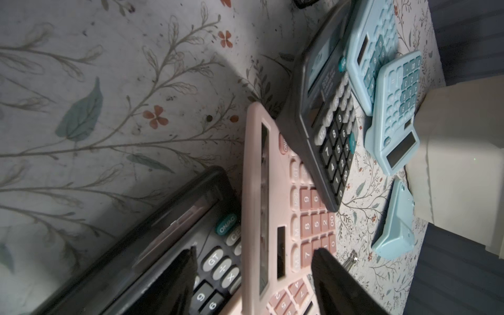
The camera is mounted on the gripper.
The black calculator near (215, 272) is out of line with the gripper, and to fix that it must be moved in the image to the right.
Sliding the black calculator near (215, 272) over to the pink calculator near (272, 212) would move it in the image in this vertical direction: up.
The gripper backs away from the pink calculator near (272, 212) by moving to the left.
